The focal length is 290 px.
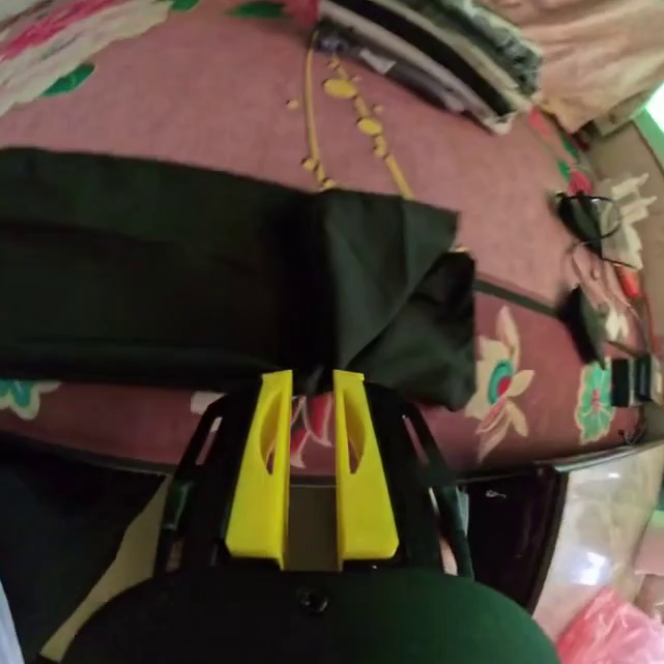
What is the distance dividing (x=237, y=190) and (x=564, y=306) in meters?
0.586

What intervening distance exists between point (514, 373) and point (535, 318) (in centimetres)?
11.4

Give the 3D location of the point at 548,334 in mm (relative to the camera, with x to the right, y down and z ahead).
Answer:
(382, -10, 438)

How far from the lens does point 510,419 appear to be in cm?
38.2

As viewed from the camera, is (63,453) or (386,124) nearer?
(63,453)

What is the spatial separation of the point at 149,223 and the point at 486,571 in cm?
60.9

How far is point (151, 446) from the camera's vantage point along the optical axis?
0.820ft

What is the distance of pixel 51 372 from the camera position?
0.704 feet

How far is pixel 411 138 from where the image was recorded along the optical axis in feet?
1.438

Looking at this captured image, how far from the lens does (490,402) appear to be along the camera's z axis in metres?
0.374

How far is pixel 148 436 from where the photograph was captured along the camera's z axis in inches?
9.86

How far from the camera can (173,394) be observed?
264 millimetres

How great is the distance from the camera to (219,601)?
3.5 centimetres

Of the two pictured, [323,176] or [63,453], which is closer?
[63,453]

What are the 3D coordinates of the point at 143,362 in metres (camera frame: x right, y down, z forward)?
(-0.184, 0.024, 0.247)

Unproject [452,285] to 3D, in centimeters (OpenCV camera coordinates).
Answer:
(14.7, -6.0, 34.4)

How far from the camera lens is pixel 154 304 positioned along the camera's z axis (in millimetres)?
260

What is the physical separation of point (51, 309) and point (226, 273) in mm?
197

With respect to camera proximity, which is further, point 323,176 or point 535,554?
point 323,176

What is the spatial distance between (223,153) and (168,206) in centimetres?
11.5

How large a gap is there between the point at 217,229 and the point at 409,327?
0.777 ft
